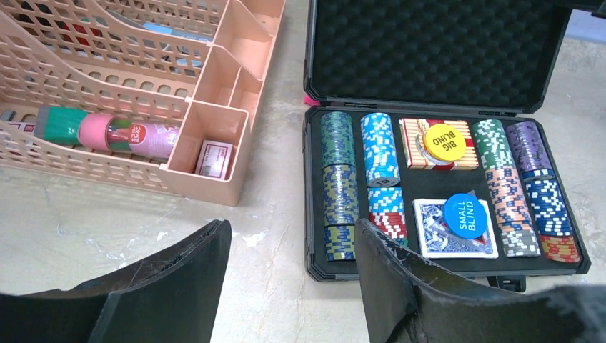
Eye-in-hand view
> Lateral offset direction of the blue-white card deck @ (436, 236) relative to the TCP: left or right?
right
> Lateral offset direction of the pink-green tube @ (107, 132) relative to the TCP: left or right?
left
> Lateral offset direction of the small card box @ (213, 159) relative to the TCP: left or right?
left
> how much further forward from the jaw tips to the blue-white card deck @ (436, 236)
[mm] No need to be exact.
~95 millimetres
> Tell me how much farther the gripper must advance to line up with the small card box @ (213, 159). [mm] No need to be exact.
~187 millimetres
> how far ahead along the gripper direction is the pink-green tube @ (107, 132)
[mm] No need to be exact.
~187 millimetres
